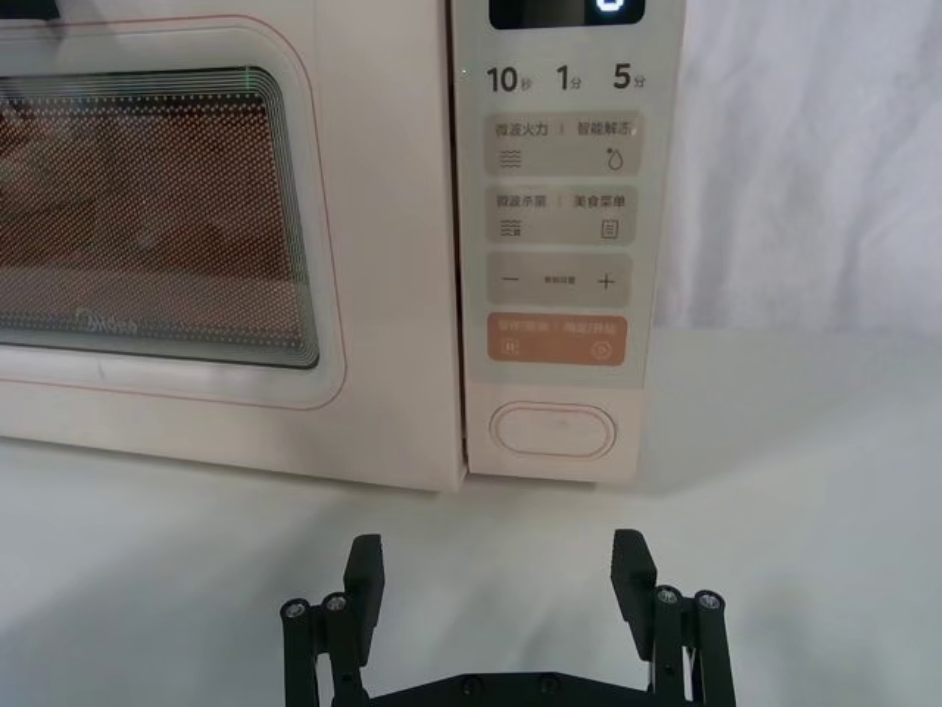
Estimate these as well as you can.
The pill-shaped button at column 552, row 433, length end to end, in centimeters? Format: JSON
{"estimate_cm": 5.7}
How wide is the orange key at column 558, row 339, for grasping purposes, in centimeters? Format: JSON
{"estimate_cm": 2.2}
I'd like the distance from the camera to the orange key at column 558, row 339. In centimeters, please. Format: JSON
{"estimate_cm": 24.8}
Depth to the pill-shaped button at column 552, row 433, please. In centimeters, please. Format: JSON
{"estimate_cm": 26.9}
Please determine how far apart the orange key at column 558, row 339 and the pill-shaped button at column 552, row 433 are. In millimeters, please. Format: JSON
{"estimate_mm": 48}
